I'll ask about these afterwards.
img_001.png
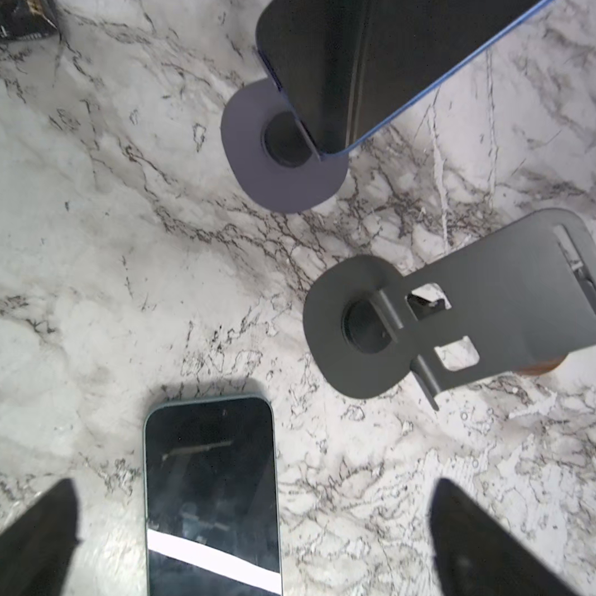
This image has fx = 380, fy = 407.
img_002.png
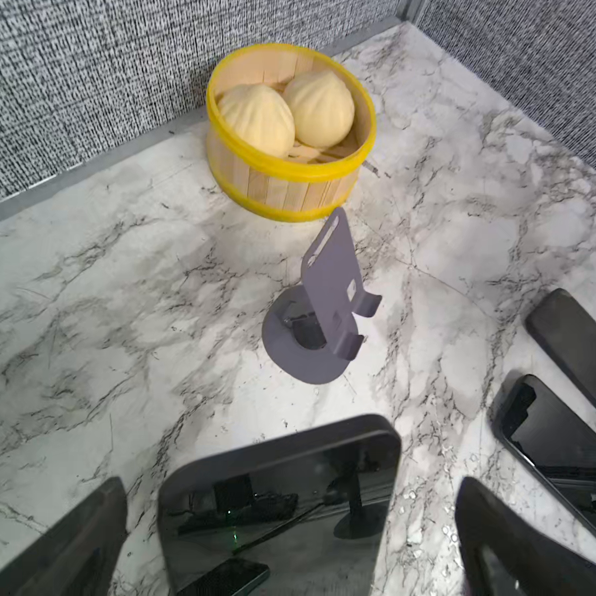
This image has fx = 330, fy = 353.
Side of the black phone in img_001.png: left.
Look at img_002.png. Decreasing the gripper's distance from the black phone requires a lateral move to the right.
